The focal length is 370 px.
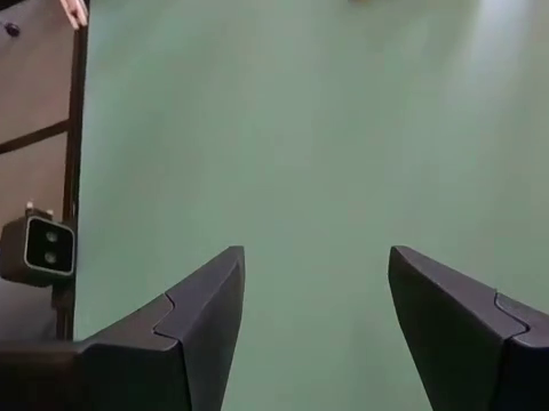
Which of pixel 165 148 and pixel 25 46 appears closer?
pixel 165 148

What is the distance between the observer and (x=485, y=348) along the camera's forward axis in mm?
62

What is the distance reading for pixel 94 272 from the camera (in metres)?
0.315

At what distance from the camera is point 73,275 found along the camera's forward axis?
1.044 ft

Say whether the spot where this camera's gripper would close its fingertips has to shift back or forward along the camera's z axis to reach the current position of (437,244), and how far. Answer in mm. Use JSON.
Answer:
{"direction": "forward", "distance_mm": 136}

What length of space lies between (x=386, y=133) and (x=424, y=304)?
0.228m

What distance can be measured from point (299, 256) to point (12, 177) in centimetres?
188.6

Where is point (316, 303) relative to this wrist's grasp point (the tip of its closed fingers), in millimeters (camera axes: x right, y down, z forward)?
(13, 49, 144)

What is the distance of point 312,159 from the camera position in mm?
298

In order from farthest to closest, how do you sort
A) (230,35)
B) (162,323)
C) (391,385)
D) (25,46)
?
(25,46) → (230,35) → (391,385) → (162,323)

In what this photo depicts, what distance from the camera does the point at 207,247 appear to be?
294 mm

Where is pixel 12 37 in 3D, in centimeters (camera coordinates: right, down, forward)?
(-154.2, -99.2, 222.4)

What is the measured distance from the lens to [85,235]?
0.333 meters

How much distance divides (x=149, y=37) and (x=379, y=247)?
347 mm

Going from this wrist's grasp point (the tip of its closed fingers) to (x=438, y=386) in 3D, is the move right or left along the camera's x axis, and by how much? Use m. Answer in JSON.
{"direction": "right", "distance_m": 0.020}

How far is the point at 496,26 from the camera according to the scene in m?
0.298

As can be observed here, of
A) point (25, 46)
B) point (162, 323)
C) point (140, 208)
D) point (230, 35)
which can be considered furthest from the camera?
point (25, 46)

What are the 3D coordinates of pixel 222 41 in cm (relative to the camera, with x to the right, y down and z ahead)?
(-5.3, -16.9, 38.2)

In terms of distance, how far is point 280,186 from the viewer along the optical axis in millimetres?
296

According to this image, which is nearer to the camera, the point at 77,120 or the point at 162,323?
the point at 162,323

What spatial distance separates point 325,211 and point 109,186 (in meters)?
0.204

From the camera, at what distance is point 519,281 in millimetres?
222

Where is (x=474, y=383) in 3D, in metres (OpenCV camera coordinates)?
(0.036, 0.032, 0.065)

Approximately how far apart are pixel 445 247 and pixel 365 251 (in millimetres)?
53

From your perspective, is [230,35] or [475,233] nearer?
[475,233]

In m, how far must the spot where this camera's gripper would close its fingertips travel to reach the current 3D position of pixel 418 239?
0.163
